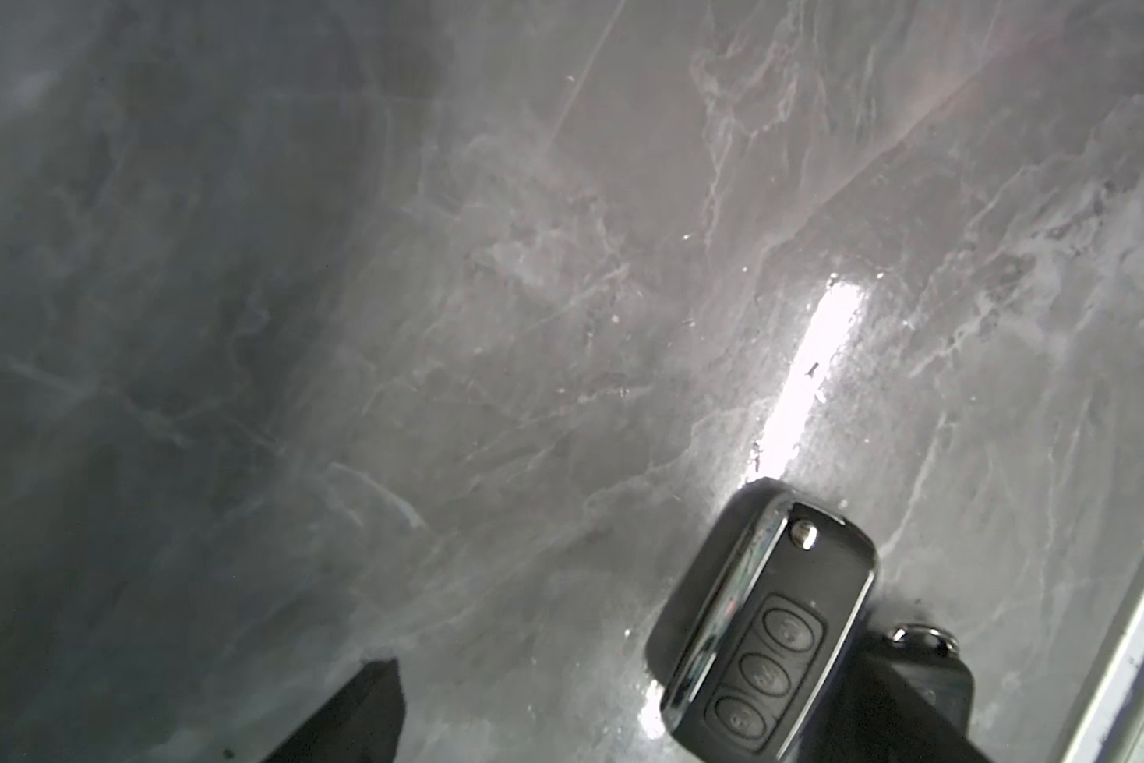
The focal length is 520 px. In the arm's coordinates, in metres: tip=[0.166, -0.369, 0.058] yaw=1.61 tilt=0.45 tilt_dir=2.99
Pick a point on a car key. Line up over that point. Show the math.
Car key: at (763, 632)
Spot straight below the gripper: (623, 584)
Error right in the image ≈ 0.034 m
Error up in the image ≈ -0.006 m
Image right, in the arm's axes = (cos(yaw), sin(yaw)) = (cos(1.61), sin(1.61)) = (-0.039, 0.999)
Image up, in the arm's axes = (-sin(yaw), cos(yaw)) = (-0.999, -0.039)
Move = error right · image right + error up · image up = 0.034 · (-0.039, 0.999) + (-0.006) · (-0.999, -0.039) = (0.005, 0.034) m
New position = tip + move = (0.166, -0.369) + (0.005, 0.034) = (0.171, -0.335) m
Length of the move = √(0.005² + 0.034²) = 0.034 m
Lined up already (within 0.02 m)? 0.034 ≥ 0.02, so no
